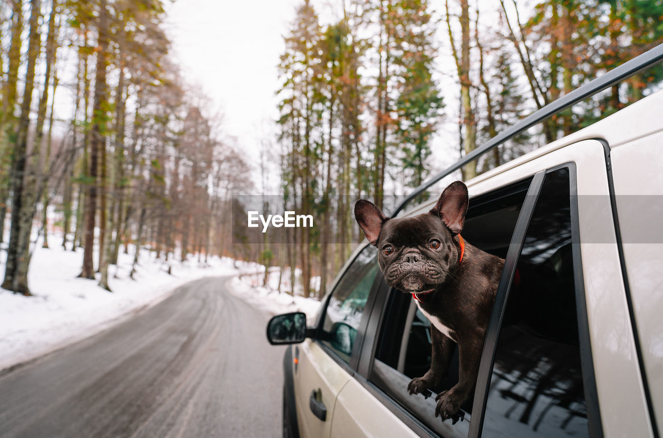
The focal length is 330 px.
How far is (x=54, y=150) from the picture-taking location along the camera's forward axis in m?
34.4

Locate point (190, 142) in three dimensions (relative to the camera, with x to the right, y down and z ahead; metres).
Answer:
(-7.10, -3.89, 16.83)

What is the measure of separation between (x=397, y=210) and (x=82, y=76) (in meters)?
15.4

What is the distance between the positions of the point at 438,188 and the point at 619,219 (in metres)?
2.37

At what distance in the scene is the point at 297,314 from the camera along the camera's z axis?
2.63 m

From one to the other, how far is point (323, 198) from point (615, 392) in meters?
16.1

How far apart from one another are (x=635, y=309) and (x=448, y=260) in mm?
424

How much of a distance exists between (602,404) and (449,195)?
23.2 inches

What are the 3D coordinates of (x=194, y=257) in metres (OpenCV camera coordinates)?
(-18.81, 5.30, 45.75)

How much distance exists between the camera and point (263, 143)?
22.9 m

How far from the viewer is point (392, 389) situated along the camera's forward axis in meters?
1.38

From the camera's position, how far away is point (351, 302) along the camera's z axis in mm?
2424

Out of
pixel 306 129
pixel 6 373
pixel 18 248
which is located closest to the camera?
pixel 6 373

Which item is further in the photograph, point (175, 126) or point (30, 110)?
point (175, 126)

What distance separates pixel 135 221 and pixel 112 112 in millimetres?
12485

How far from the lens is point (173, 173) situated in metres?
16.6

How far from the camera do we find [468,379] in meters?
0.96

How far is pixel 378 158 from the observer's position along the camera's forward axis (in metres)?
12.1

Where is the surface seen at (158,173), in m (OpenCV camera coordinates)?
(-9.53, -2.53, 18.38)

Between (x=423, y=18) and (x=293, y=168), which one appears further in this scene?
(x=293, y=168)

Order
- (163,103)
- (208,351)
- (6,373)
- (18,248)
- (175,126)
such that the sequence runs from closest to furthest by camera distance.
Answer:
(6,373) → (208,351) → (18,248) → (163,103) → (175,126)

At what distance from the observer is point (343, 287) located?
8.30 feet

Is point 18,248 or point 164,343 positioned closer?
point 164,343
